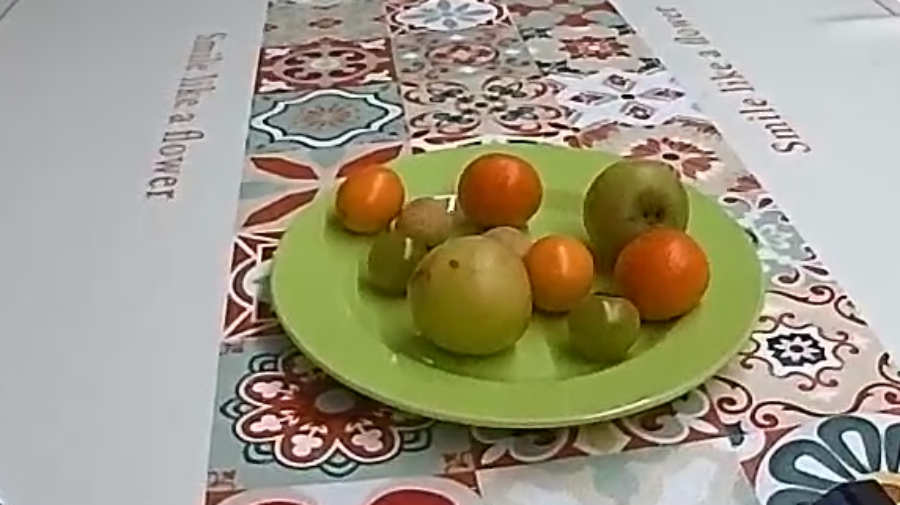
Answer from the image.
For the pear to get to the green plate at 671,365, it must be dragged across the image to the right.
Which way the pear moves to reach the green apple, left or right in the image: right.
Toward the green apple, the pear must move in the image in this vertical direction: up.
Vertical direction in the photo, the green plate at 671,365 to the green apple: up.
